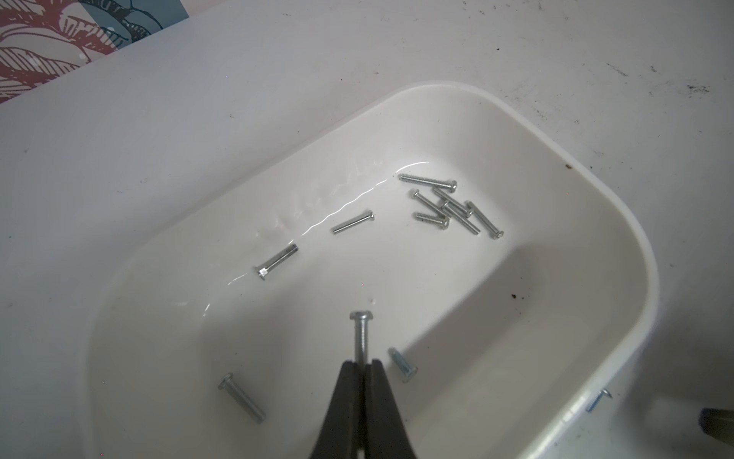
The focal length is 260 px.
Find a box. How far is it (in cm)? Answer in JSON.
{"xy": [516, 131], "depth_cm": 15.3}
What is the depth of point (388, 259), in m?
0.186
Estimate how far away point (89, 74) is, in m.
0.286
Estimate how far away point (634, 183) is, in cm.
20.6
